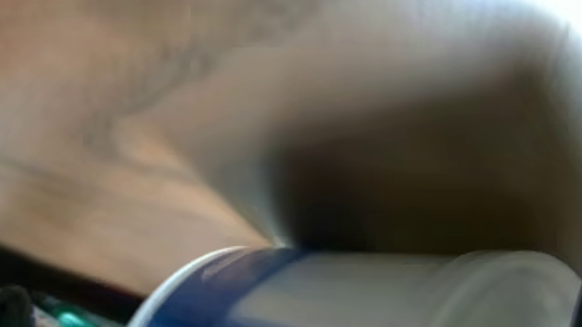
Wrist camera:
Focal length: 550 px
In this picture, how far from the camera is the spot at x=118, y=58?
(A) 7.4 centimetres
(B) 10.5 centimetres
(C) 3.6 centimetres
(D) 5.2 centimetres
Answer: B
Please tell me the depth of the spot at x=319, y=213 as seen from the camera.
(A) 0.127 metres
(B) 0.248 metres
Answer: A
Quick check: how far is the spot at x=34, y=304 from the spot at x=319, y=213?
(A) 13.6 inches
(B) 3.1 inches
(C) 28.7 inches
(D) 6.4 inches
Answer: A
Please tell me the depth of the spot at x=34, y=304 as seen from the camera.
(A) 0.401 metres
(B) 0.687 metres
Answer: A
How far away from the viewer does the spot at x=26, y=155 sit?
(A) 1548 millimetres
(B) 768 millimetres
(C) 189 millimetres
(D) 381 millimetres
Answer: C
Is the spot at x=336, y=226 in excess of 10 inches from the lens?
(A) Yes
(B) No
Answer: B
